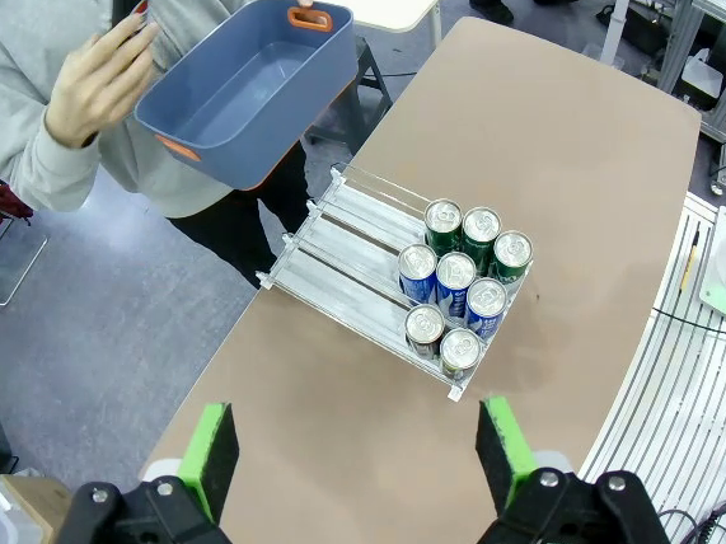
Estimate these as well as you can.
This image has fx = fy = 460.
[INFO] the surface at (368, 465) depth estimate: 64.0 cm
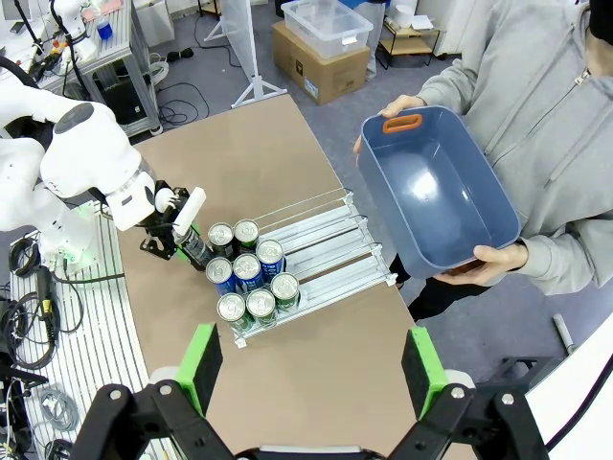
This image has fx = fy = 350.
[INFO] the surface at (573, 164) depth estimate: 40.0 cm
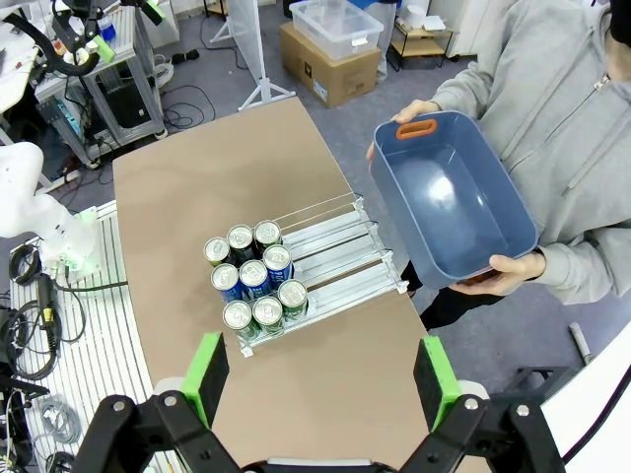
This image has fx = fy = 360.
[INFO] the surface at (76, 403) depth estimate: 75.3 cm
